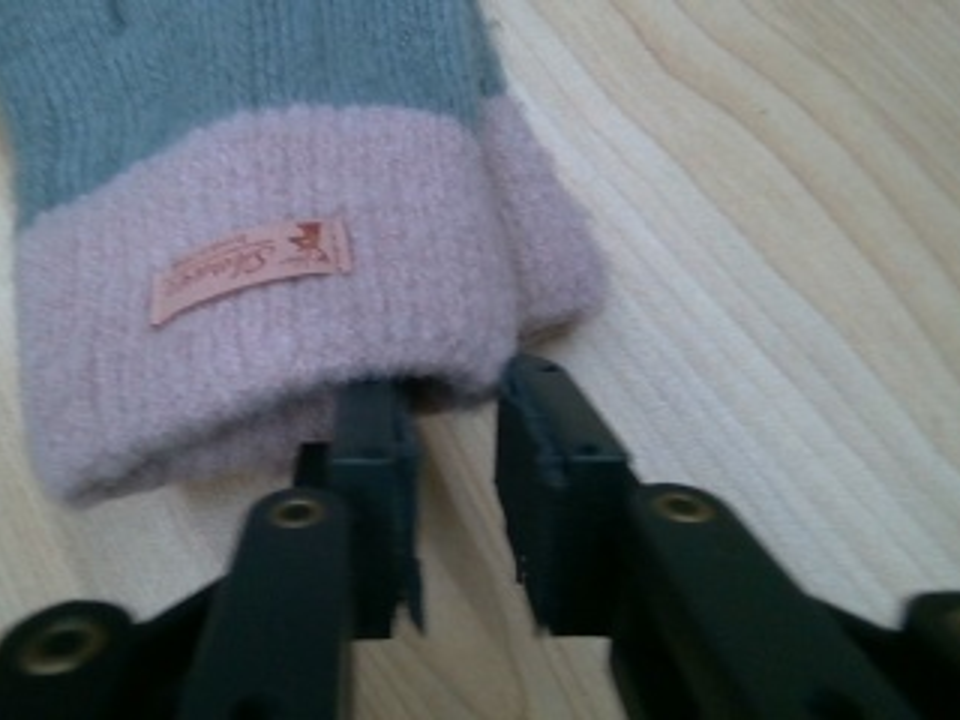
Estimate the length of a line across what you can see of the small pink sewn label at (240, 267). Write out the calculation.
True size ≈ 2.7 cm
Edge pixels: (155, 292), (345, 237)
Size in the image = √((345 − 155)² + (292 − 237)²) = 198 px
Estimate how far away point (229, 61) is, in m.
0.124
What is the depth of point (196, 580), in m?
0.124
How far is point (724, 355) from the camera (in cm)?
13.4
